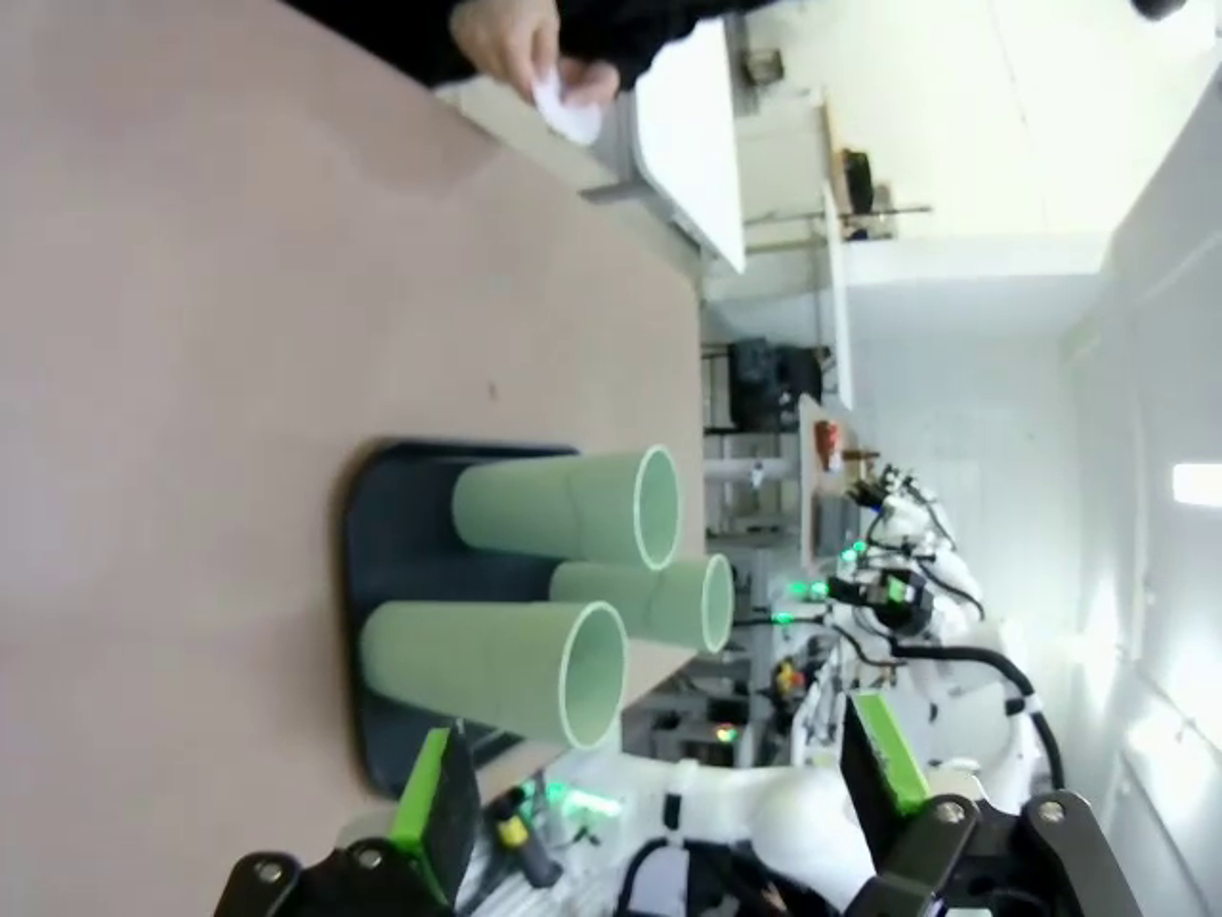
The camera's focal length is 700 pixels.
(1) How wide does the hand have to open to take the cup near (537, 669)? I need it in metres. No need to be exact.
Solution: 0.07 m.
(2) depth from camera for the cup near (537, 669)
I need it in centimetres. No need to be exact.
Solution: 37 cm.
